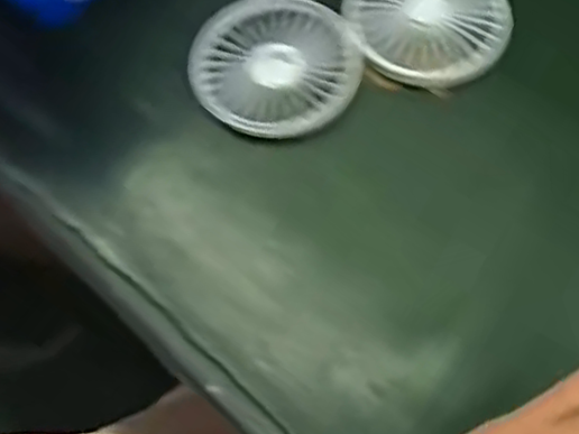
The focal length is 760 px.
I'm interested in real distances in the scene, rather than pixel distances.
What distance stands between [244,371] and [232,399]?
0.014 metres

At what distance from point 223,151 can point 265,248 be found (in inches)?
2.38

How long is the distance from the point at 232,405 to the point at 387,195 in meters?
0.134

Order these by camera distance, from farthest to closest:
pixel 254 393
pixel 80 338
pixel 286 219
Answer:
pixel 80 338 → pixel 286 219 → pixel 254 393

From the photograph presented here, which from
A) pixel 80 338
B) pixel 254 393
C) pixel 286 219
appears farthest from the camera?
pixel 80 338

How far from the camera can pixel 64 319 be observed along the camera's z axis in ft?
3.660

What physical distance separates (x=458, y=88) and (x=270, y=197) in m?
0.121

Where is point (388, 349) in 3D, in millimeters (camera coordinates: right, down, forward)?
(48, 63, 364)

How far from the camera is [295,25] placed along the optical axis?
436 millimetres

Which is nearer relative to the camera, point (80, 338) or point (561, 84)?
point (561, 84)

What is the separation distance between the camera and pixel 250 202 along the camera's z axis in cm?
40.2

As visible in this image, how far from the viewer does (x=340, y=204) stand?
0.399m

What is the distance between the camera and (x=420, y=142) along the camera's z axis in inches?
16.21

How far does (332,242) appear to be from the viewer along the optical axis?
391mm

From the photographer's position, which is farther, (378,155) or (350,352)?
(378,155)

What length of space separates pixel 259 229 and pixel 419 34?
144 mm

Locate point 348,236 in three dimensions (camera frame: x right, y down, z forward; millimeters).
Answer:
(30, 10, 392)

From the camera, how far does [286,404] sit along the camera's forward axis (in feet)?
1.165

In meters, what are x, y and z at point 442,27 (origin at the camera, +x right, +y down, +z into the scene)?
(0.087, -0.107, 0.428)

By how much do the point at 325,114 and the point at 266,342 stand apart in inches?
4.96

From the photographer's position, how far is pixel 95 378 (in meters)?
1.126

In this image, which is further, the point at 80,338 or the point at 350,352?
the point at 80,338

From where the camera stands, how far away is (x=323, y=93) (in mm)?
411
